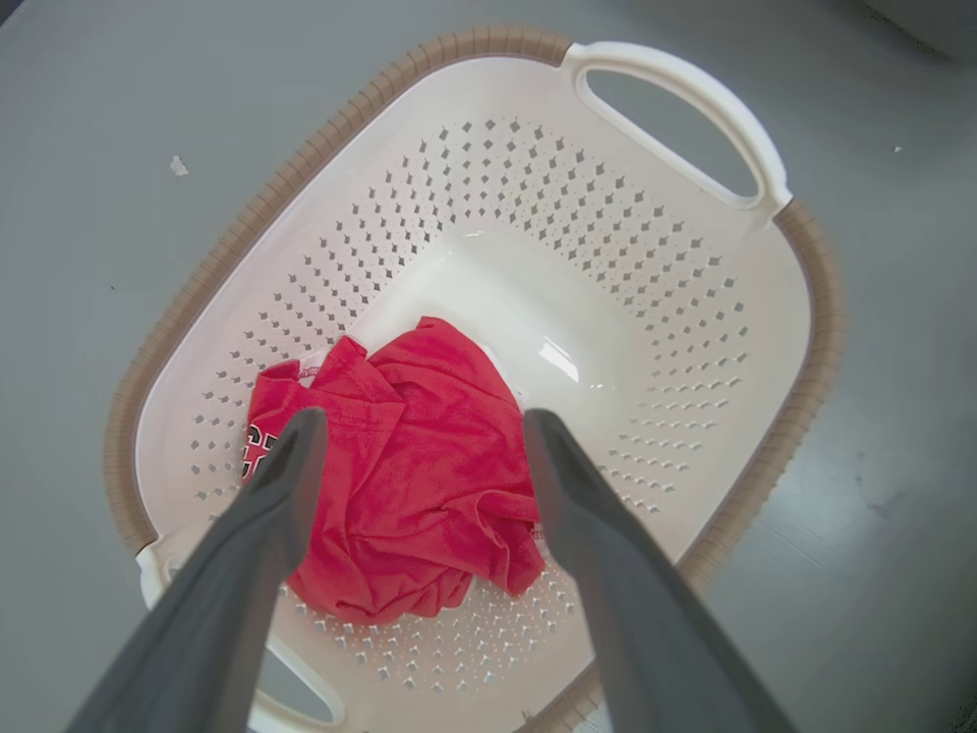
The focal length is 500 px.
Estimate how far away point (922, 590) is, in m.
0.30
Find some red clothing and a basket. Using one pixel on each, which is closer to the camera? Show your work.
Red clothing: pixel (414, 478), depth ≈ 28.1 cm
Basket: pixel (813, 337), depth ≈ 19.0 cm
Depths: 19.0 < 28.1
Closer: basket
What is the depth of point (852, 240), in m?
0.34
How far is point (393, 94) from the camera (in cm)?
22.0
